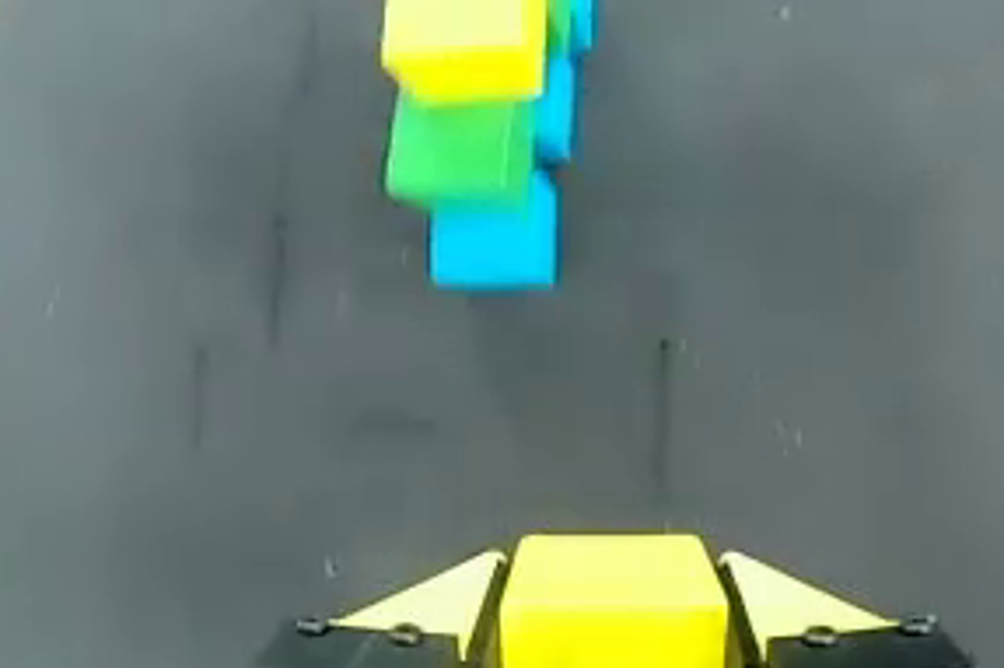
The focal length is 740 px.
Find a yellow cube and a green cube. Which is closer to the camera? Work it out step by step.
Yellow cube: pixel (613, 620), depth ~ 8.8 cm
Green cube: pixel (456, 155), depth ~ 17.0 cm
Compare the depths: 8.8 < 17.0
Closer to the camera: yellow cube
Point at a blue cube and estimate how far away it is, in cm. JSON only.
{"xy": [488, 250], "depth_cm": 19.6}
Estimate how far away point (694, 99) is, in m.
0.227
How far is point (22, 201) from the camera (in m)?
0.250
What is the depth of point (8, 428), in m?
0.240
